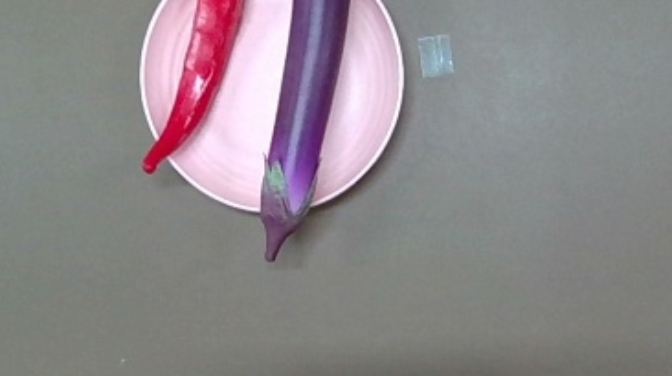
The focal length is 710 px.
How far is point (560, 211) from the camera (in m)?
0.545
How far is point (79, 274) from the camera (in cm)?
57.5
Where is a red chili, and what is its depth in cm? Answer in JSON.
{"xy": [197, 65], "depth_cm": 52.6}
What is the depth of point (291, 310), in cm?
56.7
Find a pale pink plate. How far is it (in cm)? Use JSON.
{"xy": [257, 103], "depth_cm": 54.8}
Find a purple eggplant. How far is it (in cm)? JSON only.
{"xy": [311, 65], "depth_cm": 49.2}
